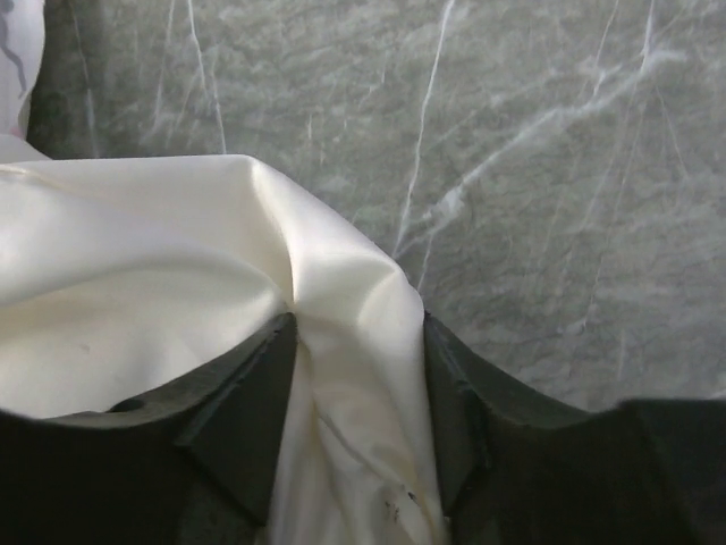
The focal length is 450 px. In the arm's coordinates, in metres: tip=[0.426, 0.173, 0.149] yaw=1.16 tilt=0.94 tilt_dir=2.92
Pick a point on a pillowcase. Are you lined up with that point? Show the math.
Pillowcase: at (342, 284)
Going straight down, the gripper lands at: (356, 325)
Error right in the picture ≈ -0.004 m
Error up in the picture ≈ 0.014 m
Picture right, in the arm's axes = (cos(yaw), sin(yaw)) = (cos(1.16), sin(1.16)) = (0.399, 0.917)
Picture up, in the arm's axes = (-sin(yaw), cos(yaw)) = (-0.917, 0.399)
Move = error right × picture right + error up × picture up = -0.004 × (0.399, 0.917) + 0.014 × (-0.917, 0.399) = (-0.014, 0.002) m
Target = tip + move = (0.426, 0.173) + (-0.014, 0.002) = (0.412, 0.175) m
Distance to move = √((-0.014)² + 0.002²) = 0.014 m
Lined up (within 0.02 m)? 0.014 < 0.02, so yes
